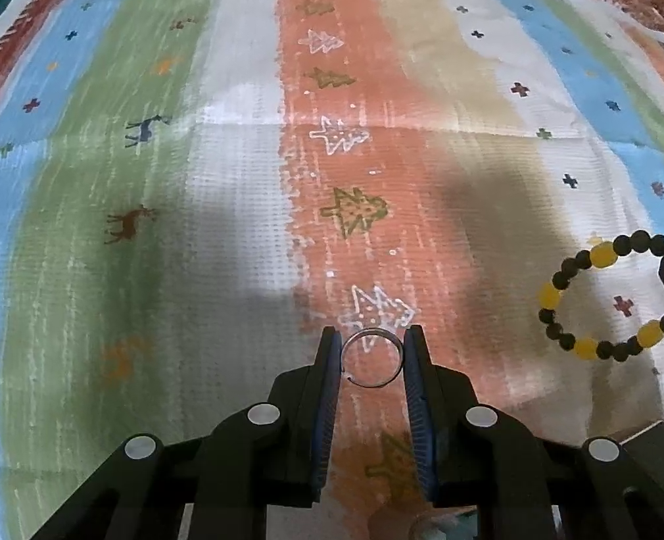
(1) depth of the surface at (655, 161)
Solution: 0.330 meters.
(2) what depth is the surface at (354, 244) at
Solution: 0.238 meters.
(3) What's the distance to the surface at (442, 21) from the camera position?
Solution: 0.387 meters.
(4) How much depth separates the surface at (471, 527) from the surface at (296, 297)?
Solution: 0.055 meters.
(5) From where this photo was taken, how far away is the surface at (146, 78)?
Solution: 0.284 meters.
